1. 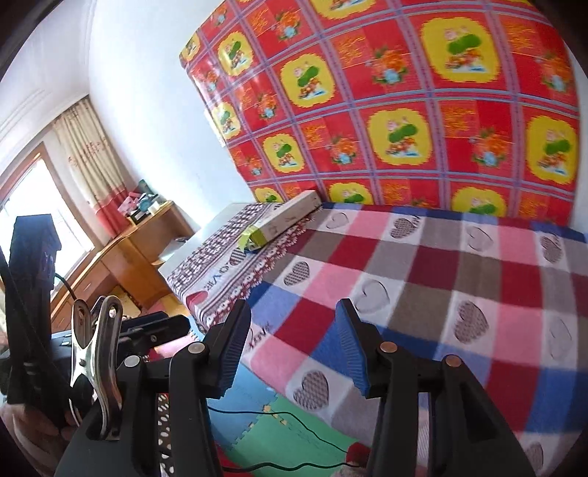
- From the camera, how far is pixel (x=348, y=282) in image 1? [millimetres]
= 338
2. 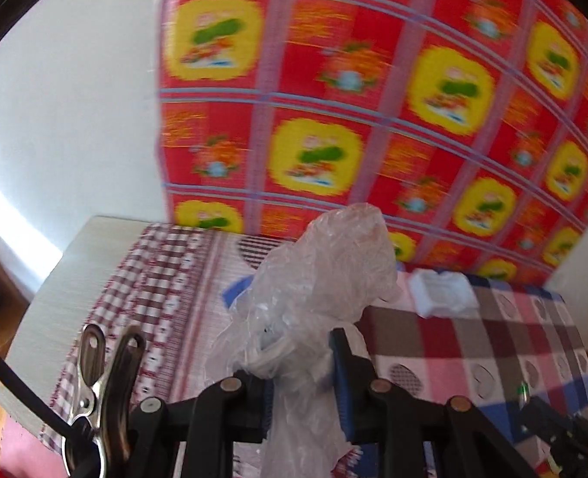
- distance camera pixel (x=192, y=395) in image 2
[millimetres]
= 242
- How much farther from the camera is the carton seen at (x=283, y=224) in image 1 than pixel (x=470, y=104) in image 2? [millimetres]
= 265
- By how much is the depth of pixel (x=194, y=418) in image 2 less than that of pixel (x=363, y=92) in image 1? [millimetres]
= 253
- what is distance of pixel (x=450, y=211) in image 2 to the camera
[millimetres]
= 372
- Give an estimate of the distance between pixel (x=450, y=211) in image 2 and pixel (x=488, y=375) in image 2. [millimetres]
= 266
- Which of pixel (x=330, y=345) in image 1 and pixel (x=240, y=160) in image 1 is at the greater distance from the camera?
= pixel (x=240, y=160) in image 1
